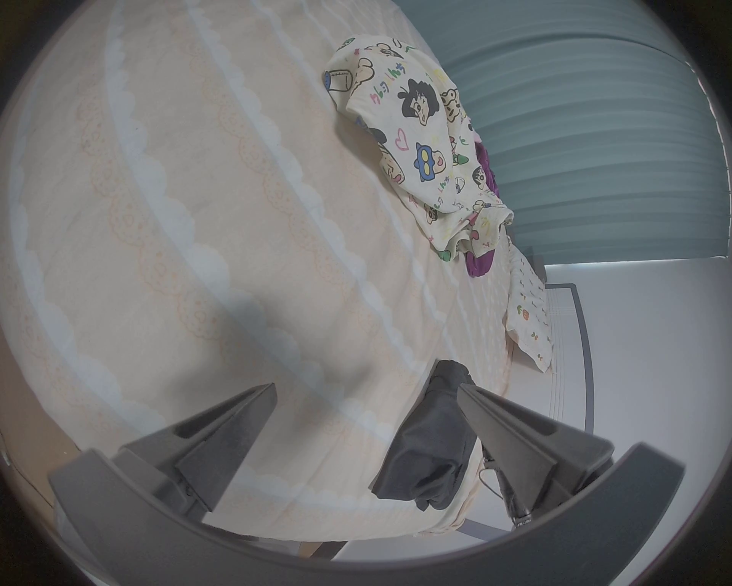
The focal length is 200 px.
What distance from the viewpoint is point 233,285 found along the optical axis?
9.1cm

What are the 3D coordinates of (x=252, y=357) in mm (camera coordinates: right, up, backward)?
(-61, -35, -95)

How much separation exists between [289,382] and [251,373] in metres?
0.024

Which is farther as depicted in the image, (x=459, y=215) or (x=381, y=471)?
(x=459, y=215)

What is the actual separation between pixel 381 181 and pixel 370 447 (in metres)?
0.254

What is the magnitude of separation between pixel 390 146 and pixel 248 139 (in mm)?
110

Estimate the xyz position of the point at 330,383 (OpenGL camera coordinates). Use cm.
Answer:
(-2.5, -6.4, -13.0)

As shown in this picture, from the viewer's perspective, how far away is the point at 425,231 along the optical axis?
8.91 inches

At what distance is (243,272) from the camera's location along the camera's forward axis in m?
0.095

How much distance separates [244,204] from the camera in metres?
0.094

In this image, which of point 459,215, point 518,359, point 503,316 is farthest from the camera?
point 518,359

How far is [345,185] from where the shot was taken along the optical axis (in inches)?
5.78

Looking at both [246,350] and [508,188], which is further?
[508,188]

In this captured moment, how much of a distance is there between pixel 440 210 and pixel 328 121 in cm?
16.3

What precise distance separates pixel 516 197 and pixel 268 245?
1.681 meters

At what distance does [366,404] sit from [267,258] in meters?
0.137

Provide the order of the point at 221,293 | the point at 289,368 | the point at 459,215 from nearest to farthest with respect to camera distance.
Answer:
the point at 221,293
the point at 289,368
the point at 459,215

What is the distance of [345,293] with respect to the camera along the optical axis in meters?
0.144

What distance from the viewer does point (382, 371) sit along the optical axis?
0.561 ft

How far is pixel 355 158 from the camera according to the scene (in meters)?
0.155

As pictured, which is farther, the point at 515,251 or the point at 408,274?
the point at 515,251

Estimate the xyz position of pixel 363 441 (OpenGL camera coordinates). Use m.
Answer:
(-0.002, -0.131, -0.149)

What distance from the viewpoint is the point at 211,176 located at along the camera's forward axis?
0.079 metres
